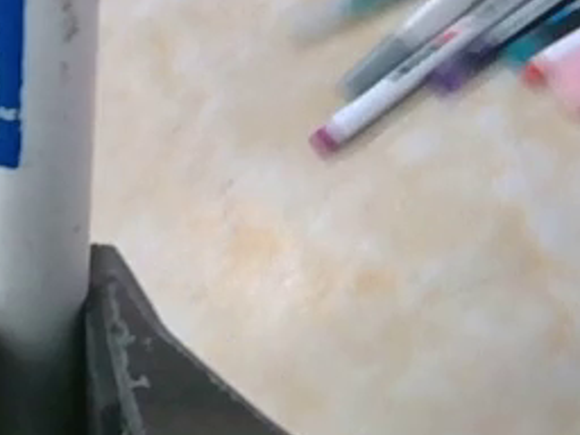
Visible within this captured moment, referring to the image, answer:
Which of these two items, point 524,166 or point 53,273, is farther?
point 524,166

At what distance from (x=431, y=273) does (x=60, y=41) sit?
10.73 inches

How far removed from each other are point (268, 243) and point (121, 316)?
0.879ft

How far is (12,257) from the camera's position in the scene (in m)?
0.106

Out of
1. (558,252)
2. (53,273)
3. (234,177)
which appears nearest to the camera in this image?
(53,273)

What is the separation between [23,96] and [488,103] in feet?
0.991

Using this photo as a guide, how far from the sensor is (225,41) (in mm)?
430

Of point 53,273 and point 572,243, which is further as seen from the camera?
point 572,243

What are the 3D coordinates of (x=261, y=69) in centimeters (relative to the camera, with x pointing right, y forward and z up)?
(-1.2, 41.7, 6.2)

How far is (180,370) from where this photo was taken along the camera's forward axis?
9.8 cm

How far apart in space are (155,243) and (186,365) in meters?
0.297

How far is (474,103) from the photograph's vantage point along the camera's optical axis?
381mm

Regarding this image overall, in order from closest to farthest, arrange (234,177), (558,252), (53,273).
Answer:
(53,273), (558,252), (234,177)

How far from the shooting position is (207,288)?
376mm

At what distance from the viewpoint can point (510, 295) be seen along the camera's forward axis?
34.4 cm

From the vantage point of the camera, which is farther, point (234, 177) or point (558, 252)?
point (234, 177)

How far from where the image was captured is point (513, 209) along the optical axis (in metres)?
0.358

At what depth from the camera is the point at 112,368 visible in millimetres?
97

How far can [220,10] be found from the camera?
0.439 meters

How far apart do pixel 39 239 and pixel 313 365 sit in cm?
25.4

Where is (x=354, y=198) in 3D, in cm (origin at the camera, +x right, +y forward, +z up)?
(2.2, 37.7, 0.8)

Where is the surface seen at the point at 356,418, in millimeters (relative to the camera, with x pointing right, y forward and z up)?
(20, 339, -65)

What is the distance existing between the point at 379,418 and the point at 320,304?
4.5cm
